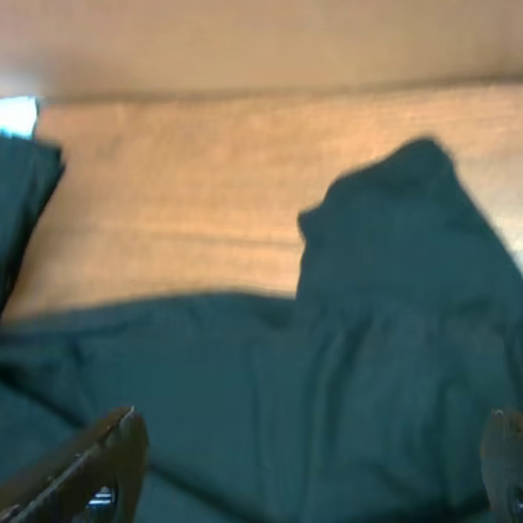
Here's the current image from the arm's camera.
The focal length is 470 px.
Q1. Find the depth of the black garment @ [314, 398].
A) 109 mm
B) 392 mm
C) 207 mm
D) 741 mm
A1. B

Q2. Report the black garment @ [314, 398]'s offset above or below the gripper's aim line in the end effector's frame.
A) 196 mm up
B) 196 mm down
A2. B

